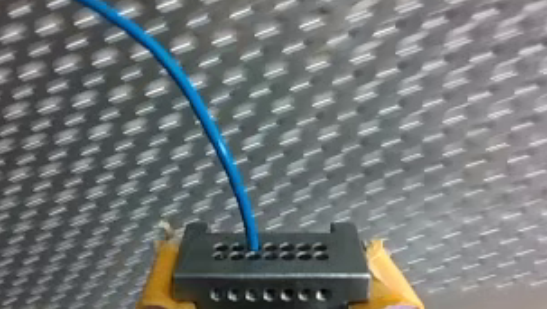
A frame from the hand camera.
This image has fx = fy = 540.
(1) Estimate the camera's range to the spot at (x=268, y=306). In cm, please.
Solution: 11.1 cm
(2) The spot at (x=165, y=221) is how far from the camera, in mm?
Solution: 329 mm
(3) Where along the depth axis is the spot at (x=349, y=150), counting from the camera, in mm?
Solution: 284 mm
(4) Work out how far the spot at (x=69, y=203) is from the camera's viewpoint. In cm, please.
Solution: 32.6 cm
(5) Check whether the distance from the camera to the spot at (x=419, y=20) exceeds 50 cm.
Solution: No
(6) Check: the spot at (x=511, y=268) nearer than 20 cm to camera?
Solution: No
